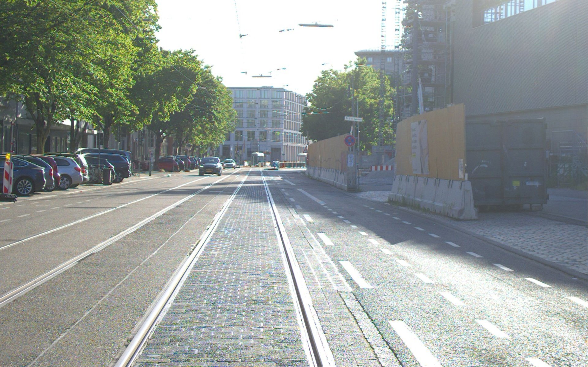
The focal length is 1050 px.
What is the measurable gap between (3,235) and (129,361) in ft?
38.4

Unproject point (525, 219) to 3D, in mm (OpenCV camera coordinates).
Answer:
(5967, 1000, 26872)

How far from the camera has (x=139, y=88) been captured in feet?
215

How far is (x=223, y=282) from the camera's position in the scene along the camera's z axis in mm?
12464

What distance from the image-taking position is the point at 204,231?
20.8 meters

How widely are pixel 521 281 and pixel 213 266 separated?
4125mm

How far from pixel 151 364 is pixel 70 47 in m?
37.7

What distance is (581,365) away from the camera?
820cm

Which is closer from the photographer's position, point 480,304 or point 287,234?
point 480,304

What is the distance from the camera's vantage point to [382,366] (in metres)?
7.71

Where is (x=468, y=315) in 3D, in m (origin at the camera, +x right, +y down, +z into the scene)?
(1.77, 1.36, 10.51)

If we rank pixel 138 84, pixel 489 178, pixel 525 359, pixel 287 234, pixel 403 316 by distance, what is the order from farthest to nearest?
pixel 138 84 → pixel 489 178 → pixel 287 234 → pixel 403 316 → pixel 525 359

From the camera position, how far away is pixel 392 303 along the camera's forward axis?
1112 cm

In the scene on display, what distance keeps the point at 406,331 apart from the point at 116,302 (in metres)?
3.19

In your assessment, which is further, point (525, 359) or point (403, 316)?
point (403, 316)

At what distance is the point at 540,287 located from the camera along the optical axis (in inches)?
517

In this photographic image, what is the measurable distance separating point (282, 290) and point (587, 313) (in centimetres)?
336

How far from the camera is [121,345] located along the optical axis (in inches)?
329

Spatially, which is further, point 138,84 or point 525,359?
point 138,84

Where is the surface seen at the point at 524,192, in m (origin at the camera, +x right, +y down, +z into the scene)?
(6.71, 0.36, 30.31)

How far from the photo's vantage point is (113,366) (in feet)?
24.8

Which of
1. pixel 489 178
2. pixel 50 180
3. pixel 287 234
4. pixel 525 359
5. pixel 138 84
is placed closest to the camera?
pixel 525 359

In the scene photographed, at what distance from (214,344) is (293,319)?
144 cm
